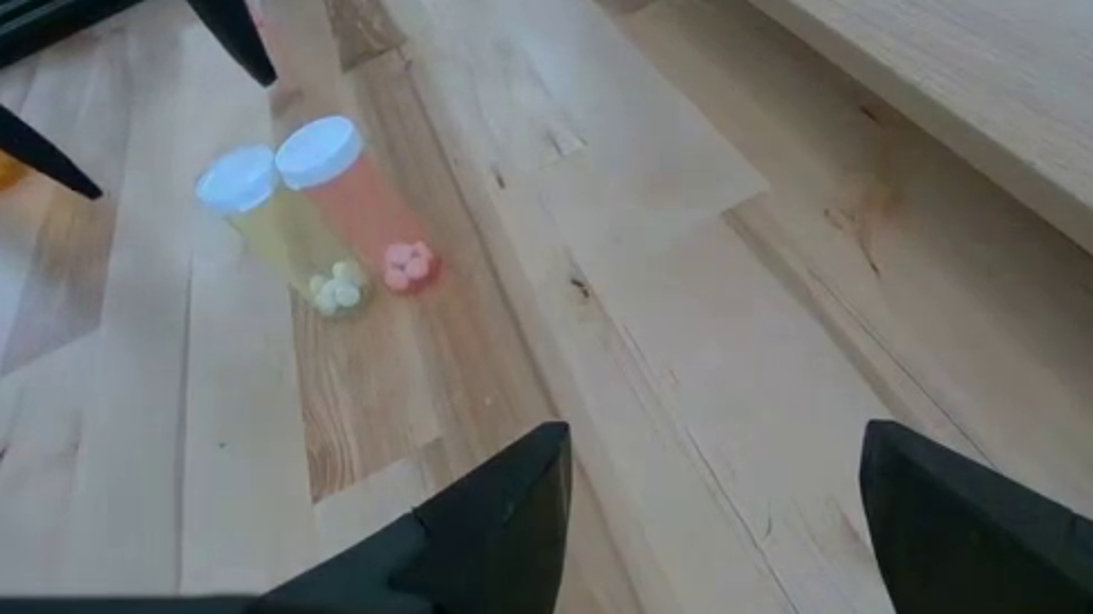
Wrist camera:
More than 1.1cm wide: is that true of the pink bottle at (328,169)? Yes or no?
yes
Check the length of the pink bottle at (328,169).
6cm
